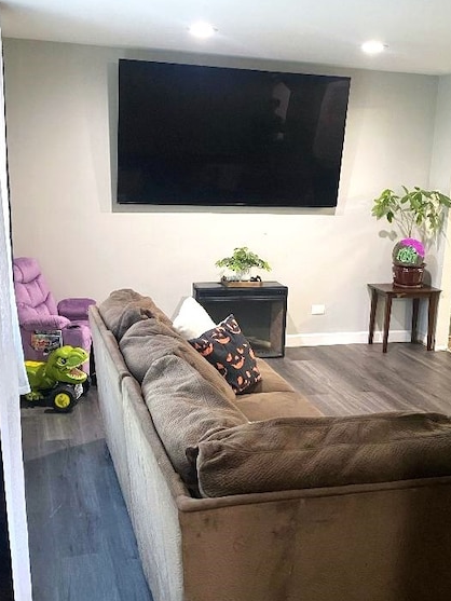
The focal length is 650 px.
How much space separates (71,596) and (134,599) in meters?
0.23

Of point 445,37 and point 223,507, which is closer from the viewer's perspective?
point 223,507

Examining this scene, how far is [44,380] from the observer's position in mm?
4207

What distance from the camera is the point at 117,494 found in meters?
3.17

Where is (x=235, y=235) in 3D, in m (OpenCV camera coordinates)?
(0.09, -0.55, 5.55)

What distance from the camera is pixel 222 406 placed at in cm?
216

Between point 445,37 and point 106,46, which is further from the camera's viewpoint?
point 106,46

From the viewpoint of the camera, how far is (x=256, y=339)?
570cm

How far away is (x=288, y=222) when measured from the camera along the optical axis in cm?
563

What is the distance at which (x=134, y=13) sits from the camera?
145 inches

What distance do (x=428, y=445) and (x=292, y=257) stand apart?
3.97 m

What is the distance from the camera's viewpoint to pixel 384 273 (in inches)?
235

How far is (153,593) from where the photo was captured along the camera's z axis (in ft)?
7.47

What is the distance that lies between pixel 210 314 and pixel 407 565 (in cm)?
372

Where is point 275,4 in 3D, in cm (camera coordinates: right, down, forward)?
(26, -152, 330)

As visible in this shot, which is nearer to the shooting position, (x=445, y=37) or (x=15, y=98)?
(x=445, y=37)

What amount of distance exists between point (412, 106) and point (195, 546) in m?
4.99

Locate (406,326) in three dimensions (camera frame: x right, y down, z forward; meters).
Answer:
(1.72, 0.25, 6.13)

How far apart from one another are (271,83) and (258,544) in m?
4.28

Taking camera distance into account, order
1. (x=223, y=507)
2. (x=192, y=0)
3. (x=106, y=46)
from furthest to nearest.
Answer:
(x=106, y=46)
(x=192, y=0)
(x=223, y=507)

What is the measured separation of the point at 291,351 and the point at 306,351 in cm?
13

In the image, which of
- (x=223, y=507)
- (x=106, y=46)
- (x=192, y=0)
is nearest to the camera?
(x=223, y=507)

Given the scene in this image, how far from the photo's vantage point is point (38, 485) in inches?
128
